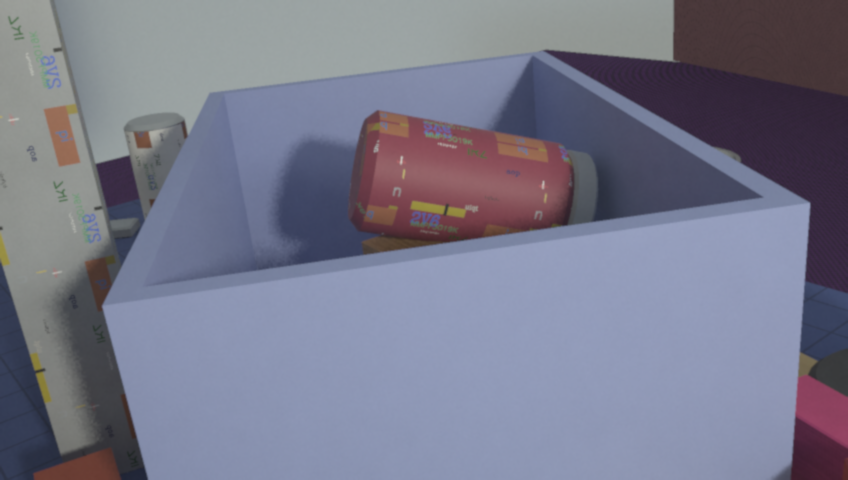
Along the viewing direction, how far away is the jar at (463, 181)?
48.4 cm

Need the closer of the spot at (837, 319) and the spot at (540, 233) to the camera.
the spot at (540, 233)

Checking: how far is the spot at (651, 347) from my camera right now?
33.3 cm

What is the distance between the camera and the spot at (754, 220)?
31.9 cm

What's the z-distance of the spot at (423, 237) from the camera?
50.5 cm

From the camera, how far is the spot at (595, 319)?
32.5 cm

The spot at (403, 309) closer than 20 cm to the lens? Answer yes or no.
no

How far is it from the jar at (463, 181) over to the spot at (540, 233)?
17.0 cm

